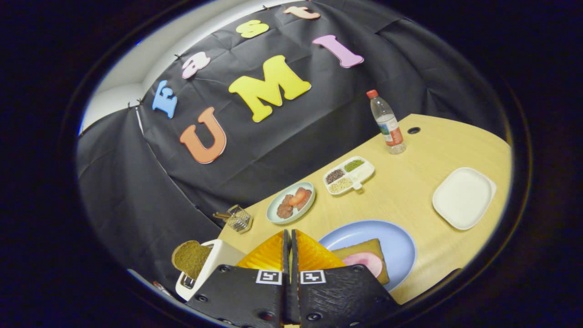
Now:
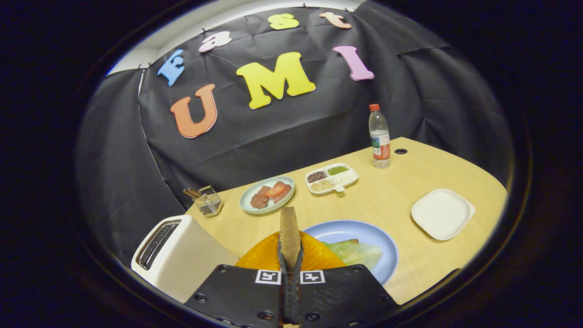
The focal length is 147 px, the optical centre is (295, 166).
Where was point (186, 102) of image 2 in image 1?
[192, 130]
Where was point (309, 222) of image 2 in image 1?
[332, 226]
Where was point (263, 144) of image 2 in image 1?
[278, 152]
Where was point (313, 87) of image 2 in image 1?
[308, 86]
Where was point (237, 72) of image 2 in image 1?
[230, 89]
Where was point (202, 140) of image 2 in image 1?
[219, 163]
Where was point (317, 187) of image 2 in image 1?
[335, 187]
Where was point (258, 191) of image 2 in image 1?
[282, 201]
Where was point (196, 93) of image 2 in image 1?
[199, 119]
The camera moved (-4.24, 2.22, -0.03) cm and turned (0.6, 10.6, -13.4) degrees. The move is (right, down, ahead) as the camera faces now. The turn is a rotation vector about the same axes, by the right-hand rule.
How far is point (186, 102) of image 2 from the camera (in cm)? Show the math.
Match in image 1: (192, 130)
Lens distortion: too large to triangulate
Estimated depth ≈ 58.6 cm
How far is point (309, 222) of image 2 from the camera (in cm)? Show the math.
Match in image 1: (332, 226)
Lens distortion: too large to triangulate
Estimated depth ≈ 31.7 cm
